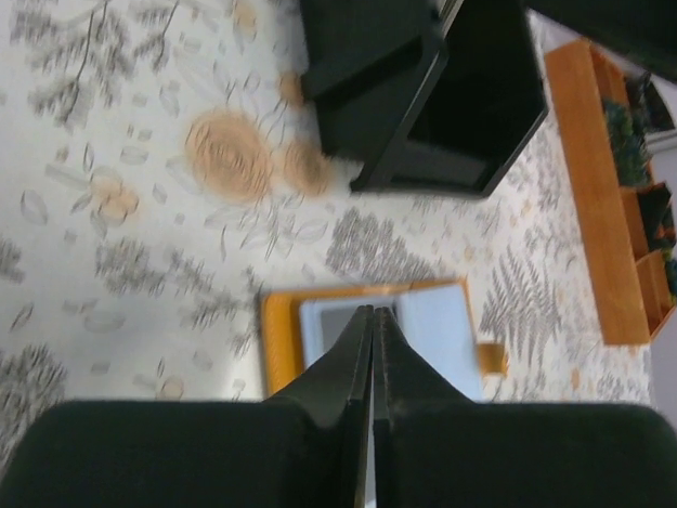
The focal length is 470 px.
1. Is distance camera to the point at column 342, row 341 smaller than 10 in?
Yes
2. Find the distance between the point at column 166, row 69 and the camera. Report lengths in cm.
The depth is 18.2 cm.
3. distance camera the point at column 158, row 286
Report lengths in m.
That's 0.166 m.
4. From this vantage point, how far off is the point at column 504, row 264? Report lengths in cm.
That's 35.7 cm.
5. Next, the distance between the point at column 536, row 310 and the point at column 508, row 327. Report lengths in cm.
Roughly 6.0 cm in a straight line.
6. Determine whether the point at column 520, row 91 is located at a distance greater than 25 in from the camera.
No
